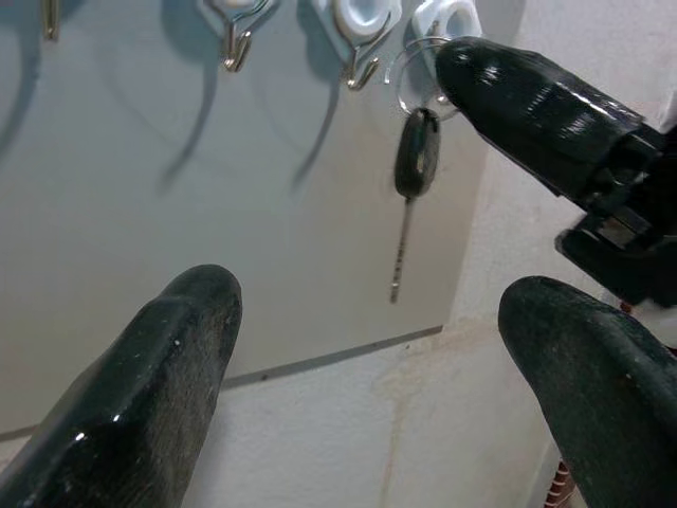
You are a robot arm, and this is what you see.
Find a black-headed key. Give the pixel, then the depth in inches.
Answer: (416, 158), 6 inches
